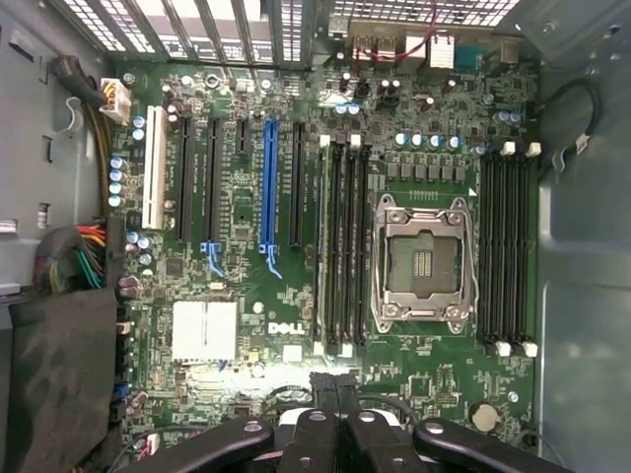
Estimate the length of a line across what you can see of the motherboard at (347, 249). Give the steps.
Physical span ≈ 30.3 cm
Endpoints: (127, 248), (535, 251)
Span in pixels = √((535 − 127)² + (251 − 248)²) = 408 px
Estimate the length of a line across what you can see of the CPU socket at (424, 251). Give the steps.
Physical span ≈ 8.3 cm
Endpoints: (424, 209), (424, 320)
Span in pixels = 320 − 209 = 111 px
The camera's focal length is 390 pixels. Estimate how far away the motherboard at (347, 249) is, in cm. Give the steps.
Distance from the camera = focal length × physical span / span in pixels = 390 × 30.3 / 408 = 29.0 cm
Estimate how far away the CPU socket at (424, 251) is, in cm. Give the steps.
Distance from the camera = focal length × physical span / span in pixels = 390 × 8.3 / 111 = 29.2 cm
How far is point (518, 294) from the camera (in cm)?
29.5
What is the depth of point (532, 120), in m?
0.303
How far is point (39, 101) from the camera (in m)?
0.214
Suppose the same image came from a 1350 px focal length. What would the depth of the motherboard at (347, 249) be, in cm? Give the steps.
Distance from the camera = focal length × physical span / span in pixels = 1350 × 30.3 / 408 = 100.3 cm
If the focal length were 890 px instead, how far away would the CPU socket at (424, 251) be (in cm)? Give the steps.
Distance from the camera = focal length × physical span / span in pixels = 890 × 8.3 / 111 = 66.5 cm
